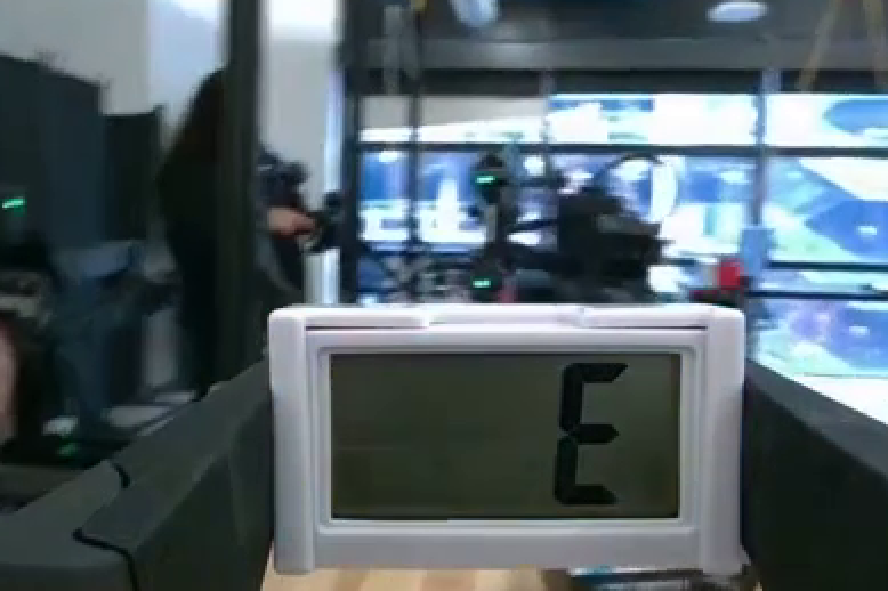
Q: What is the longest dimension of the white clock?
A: about 6.0 cm
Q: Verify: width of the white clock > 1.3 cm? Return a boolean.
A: true
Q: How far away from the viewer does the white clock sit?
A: about 9.4 cm
